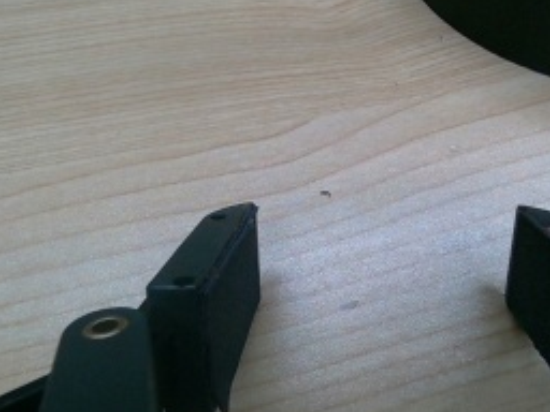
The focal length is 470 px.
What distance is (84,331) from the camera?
2.58 inches

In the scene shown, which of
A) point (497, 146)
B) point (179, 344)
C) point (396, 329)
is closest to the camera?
point (179, 344)

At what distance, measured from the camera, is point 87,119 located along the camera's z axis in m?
0.14

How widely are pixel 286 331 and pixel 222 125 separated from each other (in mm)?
63

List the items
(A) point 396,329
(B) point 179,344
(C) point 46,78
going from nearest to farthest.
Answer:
(B) point 179,344, (A) point 396,329, (C) point 46,78

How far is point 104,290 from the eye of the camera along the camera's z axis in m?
0.11

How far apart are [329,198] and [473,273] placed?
0.04 meters

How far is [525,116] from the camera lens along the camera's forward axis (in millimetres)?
126

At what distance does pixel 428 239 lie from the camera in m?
0.11

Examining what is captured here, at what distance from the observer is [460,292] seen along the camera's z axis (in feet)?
0.34

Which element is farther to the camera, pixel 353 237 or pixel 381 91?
pixel 381 91

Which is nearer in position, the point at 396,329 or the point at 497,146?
the point at 396,329

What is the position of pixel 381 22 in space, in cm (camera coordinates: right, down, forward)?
(3.6, -6.1, 15.3)

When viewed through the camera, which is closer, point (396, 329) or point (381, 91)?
point (396, 329)

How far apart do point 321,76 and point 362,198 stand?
1.79 inches

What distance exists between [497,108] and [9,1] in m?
0.17

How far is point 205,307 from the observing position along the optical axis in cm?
6.7

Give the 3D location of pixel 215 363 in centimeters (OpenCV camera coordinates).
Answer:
(-0.9, 2.4, 7.1)

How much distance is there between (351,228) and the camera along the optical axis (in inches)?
4.50

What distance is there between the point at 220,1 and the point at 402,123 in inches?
3.17

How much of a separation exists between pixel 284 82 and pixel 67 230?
0.07 meters

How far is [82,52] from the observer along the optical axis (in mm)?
158

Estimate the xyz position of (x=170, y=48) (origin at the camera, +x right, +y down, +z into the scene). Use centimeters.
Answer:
(-3.2, -5.0, 15.5)
